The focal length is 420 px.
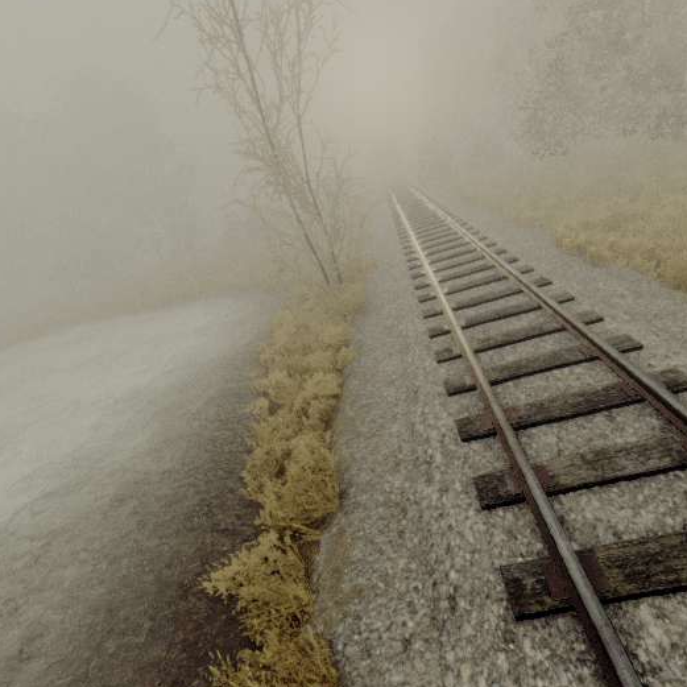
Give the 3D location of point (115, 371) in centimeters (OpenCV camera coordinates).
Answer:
(-793, 97, 1522)

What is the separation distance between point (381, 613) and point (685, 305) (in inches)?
239

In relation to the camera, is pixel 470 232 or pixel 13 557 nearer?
pixel 13 557

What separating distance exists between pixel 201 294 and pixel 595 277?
792 inches

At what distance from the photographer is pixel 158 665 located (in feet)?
14.2

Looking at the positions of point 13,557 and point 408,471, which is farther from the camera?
point 13,557

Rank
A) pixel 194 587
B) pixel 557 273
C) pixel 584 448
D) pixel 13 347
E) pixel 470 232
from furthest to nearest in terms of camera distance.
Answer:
1. pixel 13 347
2. pixel 470 232
3. pixel 557 273
4. pixel 194 587
5. pixel 584 448

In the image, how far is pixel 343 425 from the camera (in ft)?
20.5

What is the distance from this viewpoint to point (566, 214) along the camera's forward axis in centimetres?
1305

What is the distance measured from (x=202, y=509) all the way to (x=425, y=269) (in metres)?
7.82

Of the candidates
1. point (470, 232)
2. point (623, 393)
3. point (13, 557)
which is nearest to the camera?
point (623, 393)

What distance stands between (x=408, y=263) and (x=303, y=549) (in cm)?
949

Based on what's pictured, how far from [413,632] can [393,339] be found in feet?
18.3

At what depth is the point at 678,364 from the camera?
4.62 meters

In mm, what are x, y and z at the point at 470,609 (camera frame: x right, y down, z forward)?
(935, 1951, 3043)

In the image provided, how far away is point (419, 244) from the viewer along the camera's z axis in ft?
47.6

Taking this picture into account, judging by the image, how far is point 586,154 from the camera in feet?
72.7

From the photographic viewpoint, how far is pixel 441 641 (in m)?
3.03

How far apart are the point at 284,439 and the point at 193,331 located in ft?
38.1

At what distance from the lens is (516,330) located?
650 cm

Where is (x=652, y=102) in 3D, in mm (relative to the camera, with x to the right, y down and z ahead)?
(11143, -8697, 14633)

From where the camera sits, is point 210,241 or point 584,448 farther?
point 210,241
